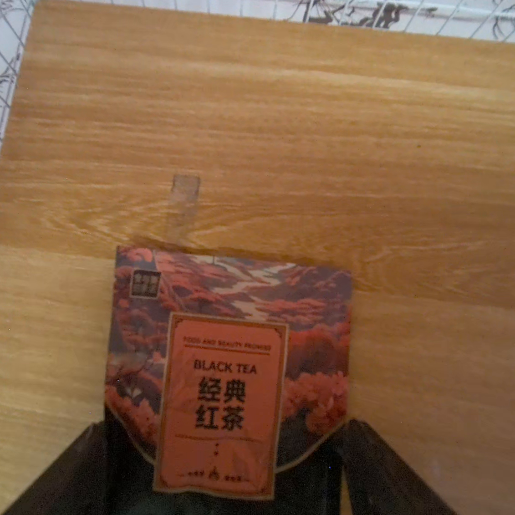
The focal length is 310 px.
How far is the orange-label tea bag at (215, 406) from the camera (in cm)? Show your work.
True span ≈ 3.7 cm
Edges: (161, 401), (279, 412)
Span in pixels = √((279 - 161)² + (412 - 401)²) = 119 px
Distance from the camera = focal length × true span / span in pixels = 310 × 3.7 / 119 = 9.6 cm
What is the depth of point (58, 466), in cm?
7.6
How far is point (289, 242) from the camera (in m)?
0.11
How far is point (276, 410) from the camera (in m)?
0.10
